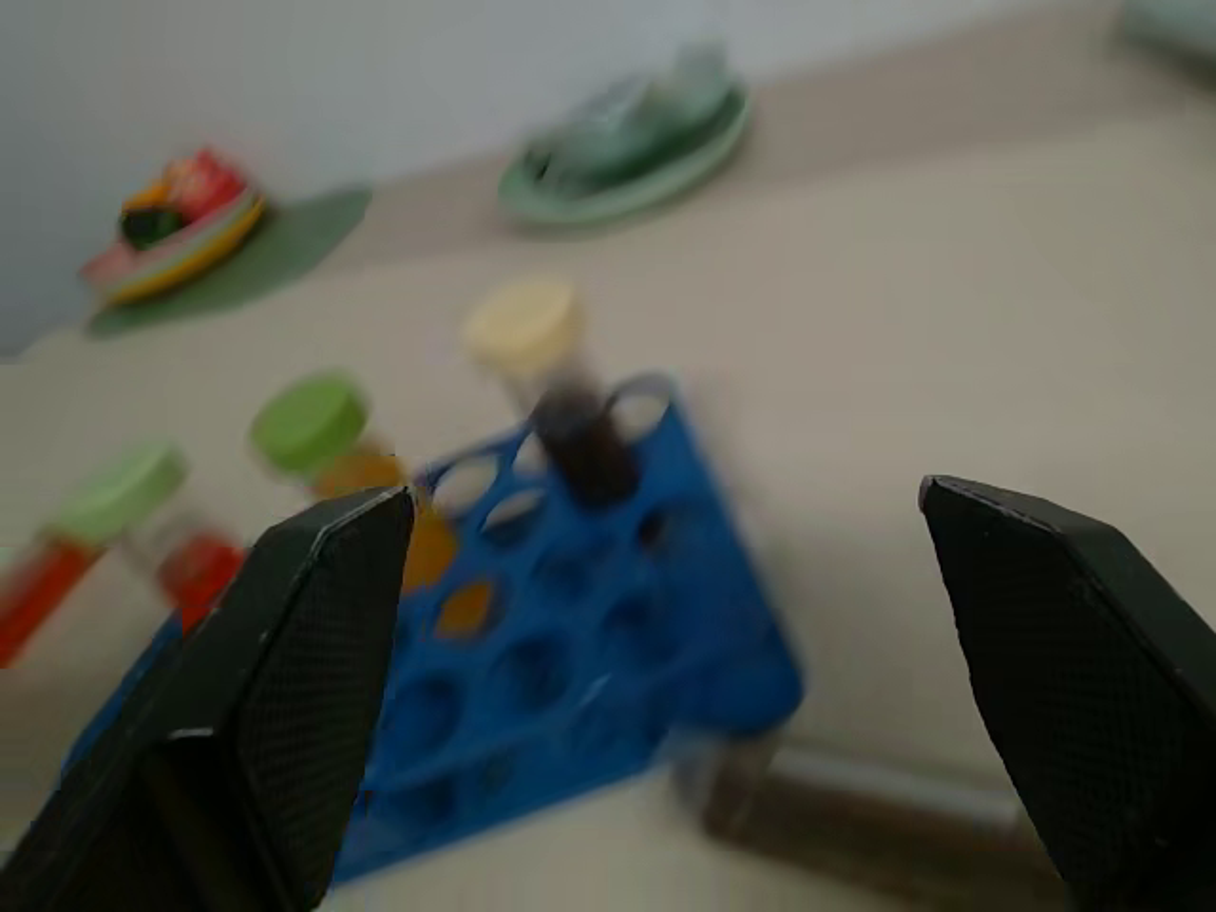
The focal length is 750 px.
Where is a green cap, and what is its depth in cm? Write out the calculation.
Pixel: (314, 418)
Edge pixels: (267, 457), (358, 388)
Span in pixels = sqrt((358 - 267)^2 + (457 - 388)^2) = 114 px
True span: about 3.1 cm
Distance from the camera = focal length * true span / span in pixels = 750 * 3.1 / 114 = 20.4 cm
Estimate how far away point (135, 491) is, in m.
0.218
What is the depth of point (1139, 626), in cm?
6.2
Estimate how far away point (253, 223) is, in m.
0.788
